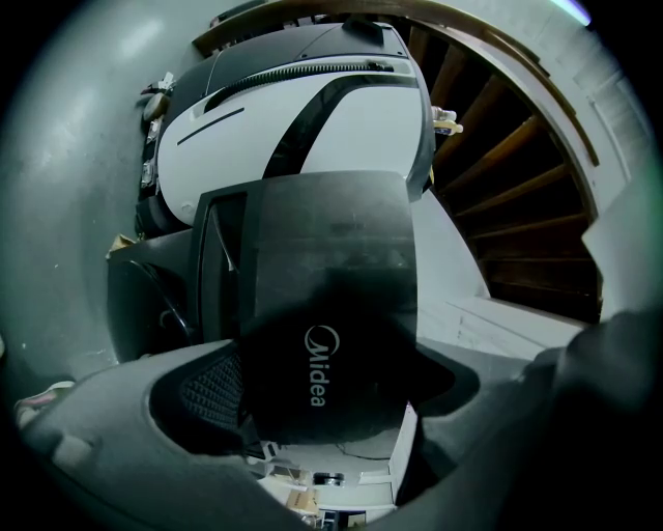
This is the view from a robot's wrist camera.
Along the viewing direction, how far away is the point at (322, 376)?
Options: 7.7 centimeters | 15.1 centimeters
7.7 centimeters

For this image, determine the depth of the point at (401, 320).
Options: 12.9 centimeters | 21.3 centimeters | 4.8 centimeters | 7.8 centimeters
7.8 centimeters

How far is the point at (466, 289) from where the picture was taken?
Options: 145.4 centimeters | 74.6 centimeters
145.4 centimeters

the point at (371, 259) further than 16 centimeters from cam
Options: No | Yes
No

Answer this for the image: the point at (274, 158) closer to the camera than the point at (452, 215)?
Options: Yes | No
Yes

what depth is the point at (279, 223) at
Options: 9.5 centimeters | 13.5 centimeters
9.5 centimeters

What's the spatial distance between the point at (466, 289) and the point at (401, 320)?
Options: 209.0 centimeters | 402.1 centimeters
209.0 centimeters

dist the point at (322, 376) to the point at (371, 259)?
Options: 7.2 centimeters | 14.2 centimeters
7.2 centimeters

